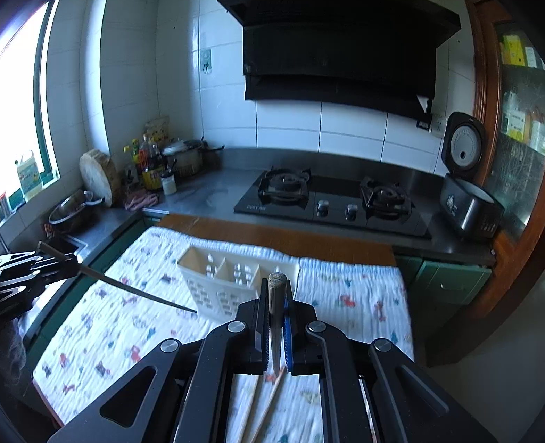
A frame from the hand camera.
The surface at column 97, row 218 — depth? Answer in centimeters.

77.0 centimeters

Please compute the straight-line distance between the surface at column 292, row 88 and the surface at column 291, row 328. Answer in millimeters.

1017 millimeters

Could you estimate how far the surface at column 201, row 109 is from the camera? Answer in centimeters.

105.6 centimeters

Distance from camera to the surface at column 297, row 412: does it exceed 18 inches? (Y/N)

N

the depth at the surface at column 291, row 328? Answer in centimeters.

8.2 centimeters

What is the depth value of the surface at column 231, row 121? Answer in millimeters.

1064 millimeters

